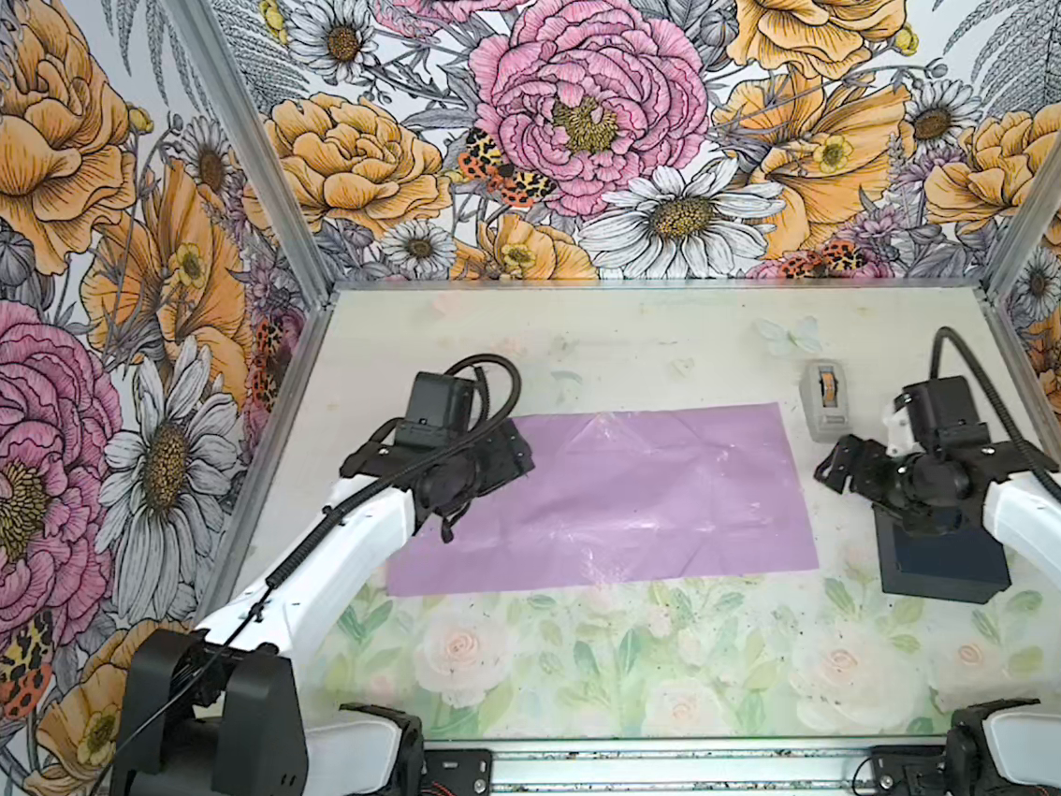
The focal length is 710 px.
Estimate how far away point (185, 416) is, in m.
0.91
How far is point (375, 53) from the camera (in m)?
0.97
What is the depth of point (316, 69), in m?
0.99
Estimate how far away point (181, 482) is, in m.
0.90
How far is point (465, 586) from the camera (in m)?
0.90
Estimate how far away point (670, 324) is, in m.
1.21
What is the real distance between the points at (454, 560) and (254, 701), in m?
0.52
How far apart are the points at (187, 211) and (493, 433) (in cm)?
51.8
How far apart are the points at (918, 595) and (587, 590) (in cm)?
41.2
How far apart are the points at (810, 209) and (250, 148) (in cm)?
86.6
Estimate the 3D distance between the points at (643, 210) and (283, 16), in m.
0.57
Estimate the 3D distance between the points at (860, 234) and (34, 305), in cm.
111.5
